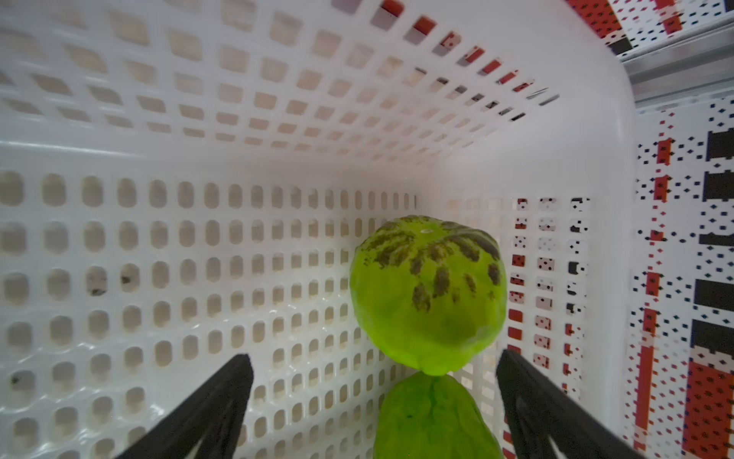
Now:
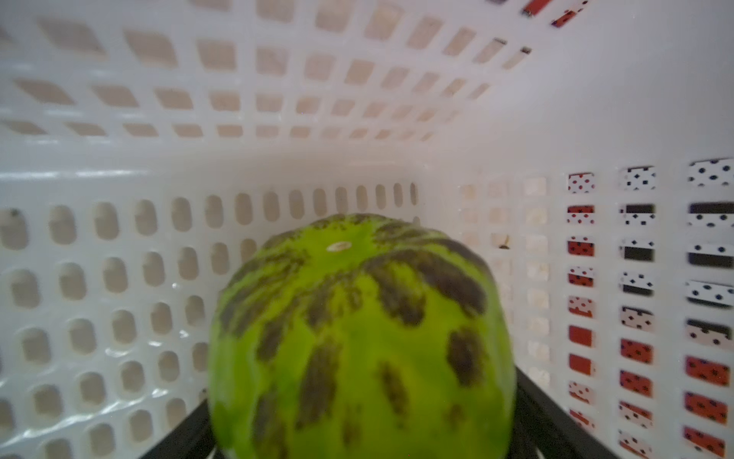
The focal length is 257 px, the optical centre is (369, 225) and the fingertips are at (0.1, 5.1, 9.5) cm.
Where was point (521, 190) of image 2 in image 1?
[486, 205]
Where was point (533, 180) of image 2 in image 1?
[493, 200]
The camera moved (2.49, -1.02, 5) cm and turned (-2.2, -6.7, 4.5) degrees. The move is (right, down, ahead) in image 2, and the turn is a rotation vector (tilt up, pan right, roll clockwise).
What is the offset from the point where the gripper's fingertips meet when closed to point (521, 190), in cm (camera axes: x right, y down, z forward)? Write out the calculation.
Match in image 1: (486, 205)
Lens distortion: small
With the camera's turn undone = (486, 205) rotated by (2.2, 6.7, -4.5) degrees = (523, 182)
Shift in y = 182 - 190 = -8 px, too small to triangulate
Estimated depth ~ 10.5 cm
Right of the camera = (x - centre x) * depth / focal length = (521 - 369) * 10.5 / 257 = 6.2 cm
Down from the camera = (y - centre y) * depth / focal length = (190 - 225) * 10.5 / 257 = -1.4 cm
Offset = (right, down, depth) - fingertips = (6.2, -1.4, 10.5) - (0.1, 5.1, 9.5) = (6.1, -6.5, 1.0) cm
Would closing now pinch that exact spot? no
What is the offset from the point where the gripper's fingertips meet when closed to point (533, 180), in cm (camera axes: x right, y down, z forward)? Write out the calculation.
Match in image 1: (493, 200)
Lens distortion: small
With the camera's turn undone = (493, 200) rotated by (2.2, 6.7, -4.5) degrees = (530, 176)
Shift in y = 176 - 180 = -4 px, too small to triangulate
Estimated depth ~ 10.1 cm
Right of the camera ~ 6.4 cm
Down from the camera ~ -1.6 cm
Offset = (right, down, depth) - fingertips = (6.4, -1.6, 10.1) - (0.1, 5.1, 9.5) = (6.3, -6.7, 0.6) cm
Would closing now pinch that exact spot? no
